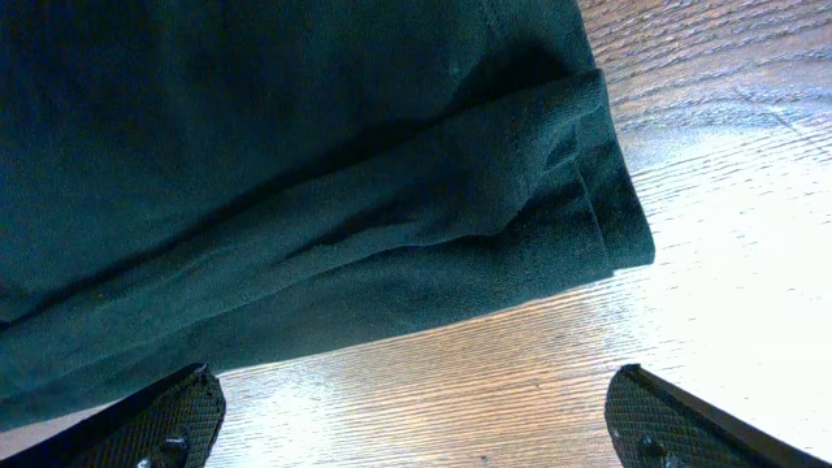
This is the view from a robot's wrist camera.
Estimate the camera's range to the folded hem @ x=521, y=222. Give it in cm. Reply in plain English. -> Measured from the camera, the folded hem @ x=521, y=222 is 13.0 cm away.
right of the claw: the folded hem @ x=521, y=222? Reply YES or NO. -> YES
